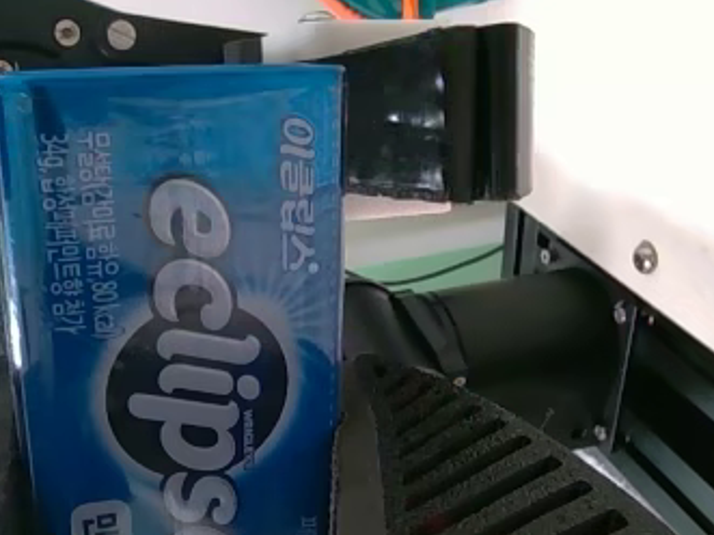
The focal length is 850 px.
What distance is the blue box at (171, 369) from the camera at?
Options: 65 mm | 92 mm | 132 mm
Answer:
92 mm
Depth estimate for the spot at pixel (143, 287), please.
Options: 54 mm | 90 mm | 151 mm
Answer:
90 mm
depth check: the spot at pixel (221, 139) vs the spot at pixel (275, 18), which is farther
Options: the spot at pixel (275, 18) | the spot at pixel (221, 139)
Answer:
the spot at pixel (275, 18)
Distance between the spot at pixel (678, 313) and the spot at pixel (221, 139) please
Options: 329 mm | 158 mm
Answer:
329 mm
Report the point-to-point distance between the blue box at (171, 369) and the spot at pixel (275, 18).
Options: 501 mm | 354 mm | 708 mm | 1000 mm
Answer:
708 mm
